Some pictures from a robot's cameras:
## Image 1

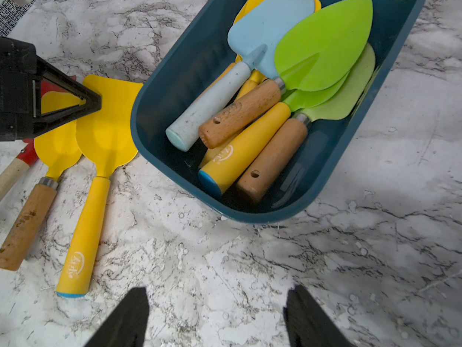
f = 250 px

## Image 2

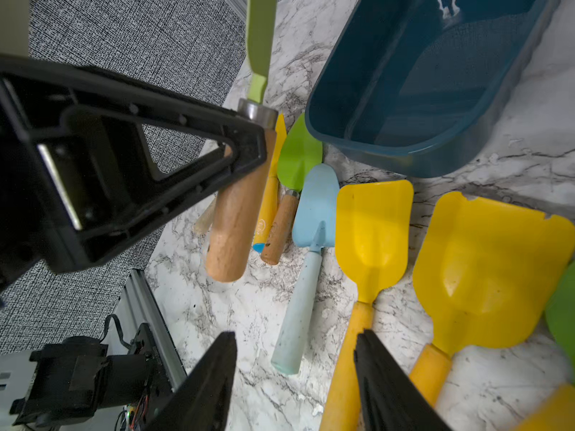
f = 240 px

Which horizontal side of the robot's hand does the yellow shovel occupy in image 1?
Left

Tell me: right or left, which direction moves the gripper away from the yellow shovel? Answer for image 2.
Left

